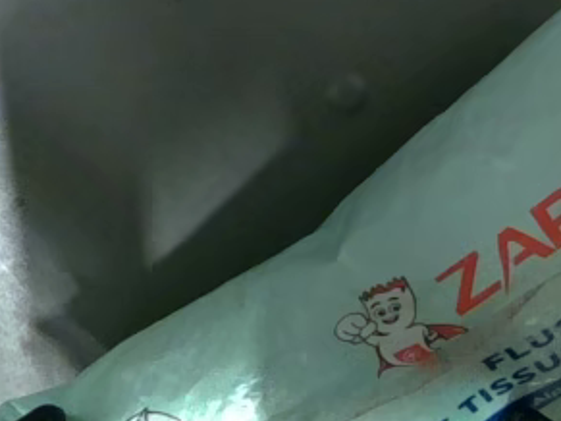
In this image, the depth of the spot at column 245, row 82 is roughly 9.6 cm.
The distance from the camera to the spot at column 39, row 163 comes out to 9.8 cm.
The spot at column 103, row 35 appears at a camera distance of 9.3 cm.
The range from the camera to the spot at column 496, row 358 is 8.8 cm.
